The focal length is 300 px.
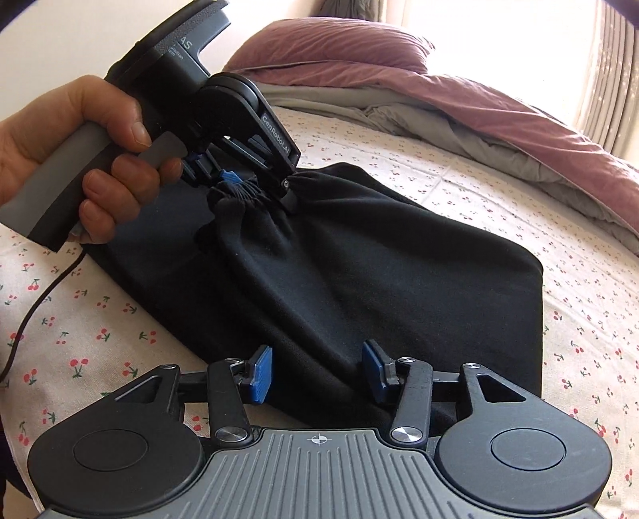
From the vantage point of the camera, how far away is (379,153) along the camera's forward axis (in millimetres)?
451

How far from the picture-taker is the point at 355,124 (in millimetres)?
596

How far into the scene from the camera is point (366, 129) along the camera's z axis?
57.6 cm

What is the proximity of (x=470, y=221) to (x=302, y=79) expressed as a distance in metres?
0.623

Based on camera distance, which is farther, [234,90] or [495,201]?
[495,201]

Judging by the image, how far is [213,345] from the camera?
13.7 centimetres

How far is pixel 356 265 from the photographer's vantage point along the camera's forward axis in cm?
17.6

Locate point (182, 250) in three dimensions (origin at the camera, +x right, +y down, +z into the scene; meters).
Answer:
(-0.090, -0.017, 0.180)

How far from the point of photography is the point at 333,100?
641mm

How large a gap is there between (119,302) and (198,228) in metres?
0.077

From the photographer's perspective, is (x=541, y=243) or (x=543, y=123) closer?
(x=541, y=243)

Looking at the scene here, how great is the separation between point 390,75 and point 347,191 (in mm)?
533

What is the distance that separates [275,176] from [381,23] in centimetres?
83.5

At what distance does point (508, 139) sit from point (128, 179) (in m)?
0.660

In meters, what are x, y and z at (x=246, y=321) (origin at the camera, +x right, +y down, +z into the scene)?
(-0.037, 0.022, 0.143)

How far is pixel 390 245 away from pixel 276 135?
10.6 centimetres

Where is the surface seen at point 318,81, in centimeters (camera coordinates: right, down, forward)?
(-0.8, -49.9, 64.6)

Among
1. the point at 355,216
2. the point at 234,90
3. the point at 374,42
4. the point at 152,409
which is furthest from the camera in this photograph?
the point at 374,42

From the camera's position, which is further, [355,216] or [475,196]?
[475,196]

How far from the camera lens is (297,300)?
149 millimetres

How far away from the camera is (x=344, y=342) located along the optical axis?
138 mm

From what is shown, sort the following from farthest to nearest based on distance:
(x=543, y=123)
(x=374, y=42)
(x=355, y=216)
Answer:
1. (x=374, y=42)
2. (x=543, y=123)
3. (x=355, y=216)

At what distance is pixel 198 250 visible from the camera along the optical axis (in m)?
0.181
